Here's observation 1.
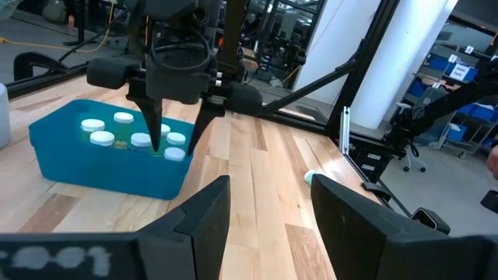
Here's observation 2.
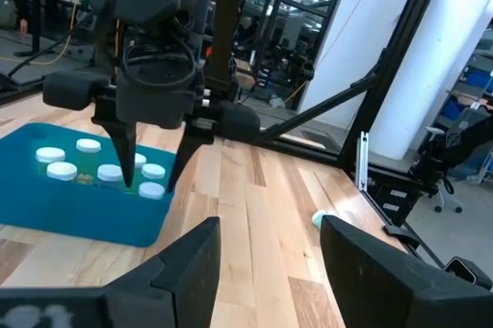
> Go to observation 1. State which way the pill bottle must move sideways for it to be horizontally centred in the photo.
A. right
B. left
A
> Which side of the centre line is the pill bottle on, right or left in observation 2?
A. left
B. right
A
